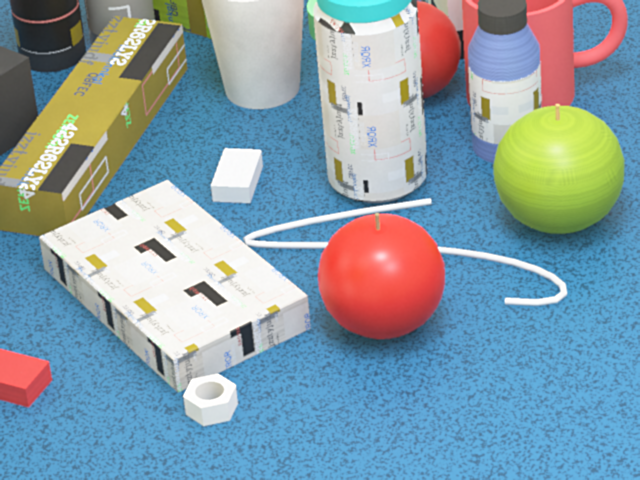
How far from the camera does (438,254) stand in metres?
1.478

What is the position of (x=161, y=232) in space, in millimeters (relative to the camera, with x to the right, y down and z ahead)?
(-94, -4, 1553)

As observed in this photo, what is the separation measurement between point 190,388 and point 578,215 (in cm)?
25.6

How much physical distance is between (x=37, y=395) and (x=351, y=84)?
0.865ft

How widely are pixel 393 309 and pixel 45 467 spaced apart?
21.2 cm

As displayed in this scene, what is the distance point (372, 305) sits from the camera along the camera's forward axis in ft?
4.779

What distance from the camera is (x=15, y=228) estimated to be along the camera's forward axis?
5.264ft

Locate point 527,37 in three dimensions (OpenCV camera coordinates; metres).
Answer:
(0.126, -0.123, 1.589)

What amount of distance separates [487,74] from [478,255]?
119 mm

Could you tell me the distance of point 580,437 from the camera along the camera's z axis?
1414 mm

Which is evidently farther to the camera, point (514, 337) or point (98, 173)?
point (98, 173)

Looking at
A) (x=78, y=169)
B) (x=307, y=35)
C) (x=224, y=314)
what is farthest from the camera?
(x=307, y=35)

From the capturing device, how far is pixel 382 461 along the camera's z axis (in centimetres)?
141.0

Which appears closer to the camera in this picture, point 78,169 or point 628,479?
point 628,479

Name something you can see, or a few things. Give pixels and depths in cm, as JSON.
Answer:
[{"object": "box", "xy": [175, 284], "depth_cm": 151.0}]

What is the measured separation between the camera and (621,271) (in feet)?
5.022

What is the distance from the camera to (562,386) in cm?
145.0

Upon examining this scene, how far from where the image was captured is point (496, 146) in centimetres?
162.2
